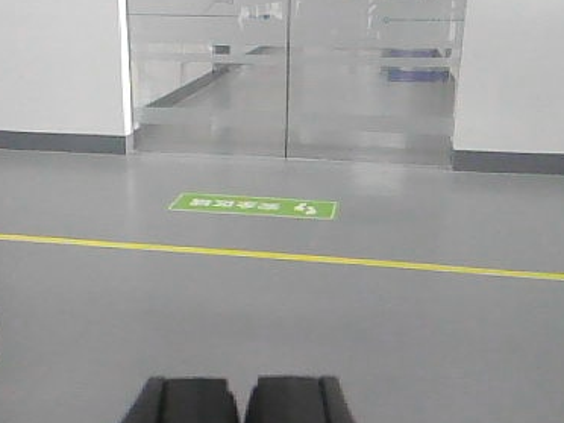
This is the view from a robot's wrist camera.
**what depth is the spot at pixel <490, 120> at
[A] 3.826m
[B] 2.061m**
A

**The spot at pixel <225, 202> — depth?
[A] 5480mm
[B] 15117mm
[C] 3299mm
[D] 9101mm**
C

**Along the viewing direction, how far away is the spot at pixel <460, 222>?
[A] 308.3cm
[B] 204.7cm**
A

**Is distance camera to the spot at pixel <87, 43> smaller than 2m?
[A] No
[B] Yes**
A

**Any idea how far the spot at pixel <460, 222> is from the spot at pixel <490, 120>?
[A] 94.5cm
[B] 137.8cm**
A

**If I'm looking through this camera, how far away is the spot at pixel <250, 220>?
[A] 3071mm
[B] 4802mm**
A

